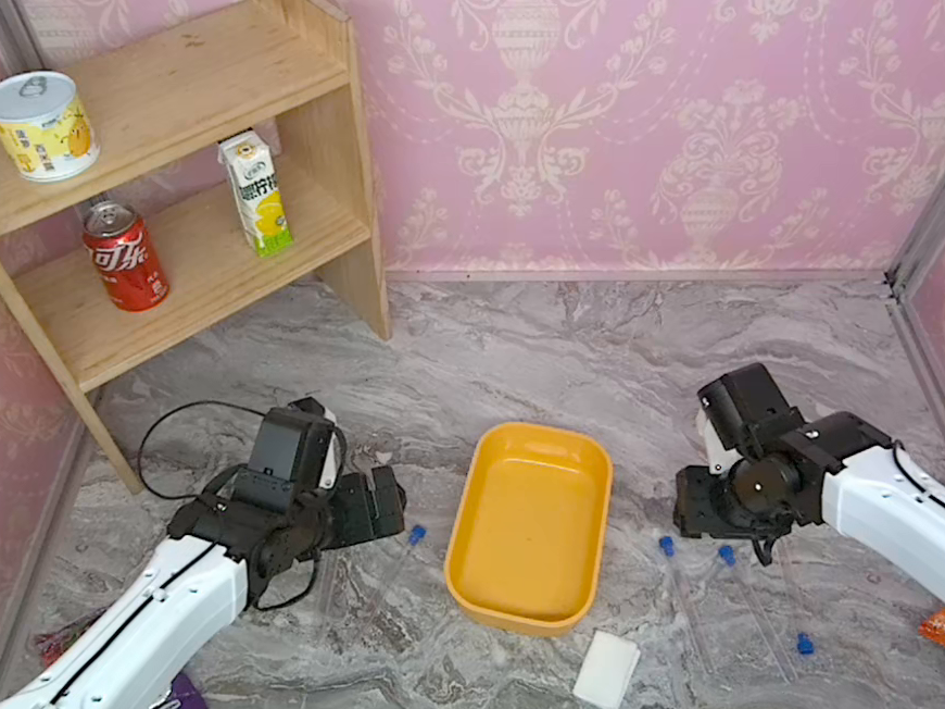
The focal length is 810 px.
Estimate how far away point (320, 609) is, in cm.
90.4
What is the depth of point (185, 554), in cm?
56.2
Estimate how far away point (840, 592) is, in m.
0.92
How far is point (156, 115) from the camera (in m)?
0.78
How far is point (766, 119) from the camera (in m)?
1.05
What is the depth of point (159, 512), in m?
0.99
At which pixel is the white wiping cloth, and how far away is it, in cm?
(609, 664), 86.3 cm
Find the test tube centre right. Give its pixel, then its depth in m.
(666, 545), 0.948 m
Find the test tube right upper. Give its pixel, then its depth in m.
(727, 552), 0.947 m
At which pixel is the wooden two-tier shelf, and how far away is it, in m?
(118, 198), 1.156 m
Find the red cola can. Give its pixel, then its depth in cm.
(117, 236), 82.1 cm
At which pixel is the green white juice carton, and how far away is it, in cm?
(248, 160), 86.5 cm
